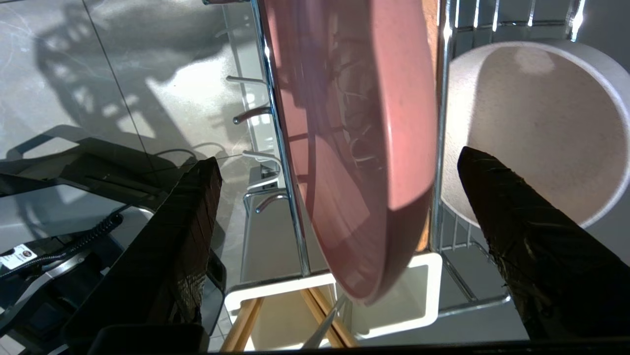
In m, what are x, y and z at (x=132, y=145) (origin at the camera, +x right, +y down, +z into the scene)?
(-0.424, -0.083, 0.746)

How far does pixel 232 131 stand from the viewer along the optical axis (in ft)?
2.478

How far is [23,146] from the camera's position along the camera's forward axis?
71.4cm

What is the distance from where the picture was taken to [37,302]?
0.607 m

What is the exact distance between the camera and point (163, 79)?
69.5 centimetres

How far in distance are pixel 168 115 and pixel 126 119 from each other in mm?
92

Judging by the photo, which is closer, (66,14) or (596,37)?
(596,37)

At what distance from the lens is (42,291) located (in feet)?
2.005

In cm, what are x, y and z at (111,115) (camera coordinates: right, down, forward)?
(-45.3, -14.7, 71.3)

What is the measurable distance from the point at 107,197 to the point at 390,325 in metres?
0.505

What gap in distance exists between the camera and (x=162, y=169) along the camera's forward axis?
778mm

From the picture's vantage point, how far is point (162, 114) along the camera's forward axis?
0.726 metres

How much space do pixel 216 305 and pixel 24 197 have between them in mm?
382

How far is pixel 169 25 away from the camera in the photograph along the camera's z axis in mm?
657

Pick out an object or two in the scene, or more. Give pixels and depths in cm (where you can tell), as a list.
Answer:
- spoon (319, 330)
- chopsticks (246, 320): 25.9 cm
- white caddy (432, 291): 25.0 cm
- pale-pink plate (354, 147)
- white bowl (531, 128)

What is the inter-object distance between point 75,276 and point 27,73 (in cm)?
42.8

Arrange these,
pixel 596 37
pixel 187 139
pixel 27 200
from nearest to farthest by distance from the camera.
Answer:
pixel 596 37, pixel 27 200, pixel 187 139

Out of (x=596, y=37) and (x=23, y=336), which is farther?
(x=23, y=336)
